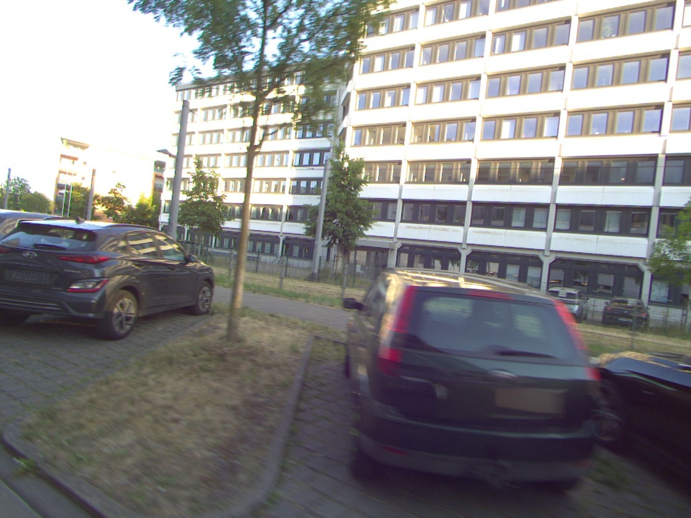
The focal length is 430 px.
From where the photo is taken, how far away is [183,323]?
7908 millimetres

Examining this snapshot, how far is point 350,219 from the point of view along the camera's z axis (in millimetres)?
28290

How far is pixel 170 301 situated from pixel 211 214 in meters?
27.7

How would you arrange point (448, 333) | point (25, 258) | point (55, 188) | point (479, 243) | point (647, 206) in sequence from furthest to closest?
1. point (55, 188)
2. point (479, 243)
3. point (647, 206)
4. point (25, 258)
5. point (448, 333)

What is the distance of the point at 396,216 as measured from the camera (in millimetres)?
35638

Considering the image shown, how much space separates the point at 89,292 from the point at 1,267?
3.71 feet

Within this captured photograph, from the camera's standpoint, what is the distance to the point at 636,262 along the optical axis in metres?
25.9

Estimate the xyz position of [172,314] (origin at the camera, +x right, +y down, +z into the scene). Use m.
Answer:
(-3.42, 1.06, 8.71)

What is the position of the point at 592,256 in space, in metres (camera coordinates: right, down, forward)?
(16.42, -0.17, 27.38)

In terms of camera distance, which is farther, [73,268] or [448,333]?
[73,268]

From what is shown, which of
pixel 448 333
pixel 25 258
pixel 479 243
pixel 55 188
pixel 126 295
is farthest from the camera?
pixel 55 188

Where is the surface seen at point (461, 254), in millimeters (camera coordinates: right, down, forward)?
(9039, -374, 32666)

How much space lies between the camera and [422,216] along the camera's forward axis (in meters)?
38.8

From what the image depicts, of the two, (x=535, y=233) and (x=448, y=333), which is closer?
(x=448, y=333)

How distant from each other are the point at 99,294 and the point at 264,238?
47952 millimetres

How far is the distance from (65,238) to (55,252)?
324mm

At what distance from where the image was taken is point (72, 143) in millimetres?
83283

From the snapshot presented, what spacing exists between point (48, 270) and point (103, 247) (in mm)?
668

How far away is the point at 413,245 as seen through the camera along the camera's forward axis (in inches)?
1376

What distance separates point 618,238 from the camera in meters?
26.6

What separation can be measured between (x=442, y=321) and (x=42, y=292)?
5321 millimetres

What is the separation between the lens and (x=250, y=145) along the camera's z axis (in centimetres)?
563

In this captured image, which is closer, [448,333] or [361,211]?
[448,333]
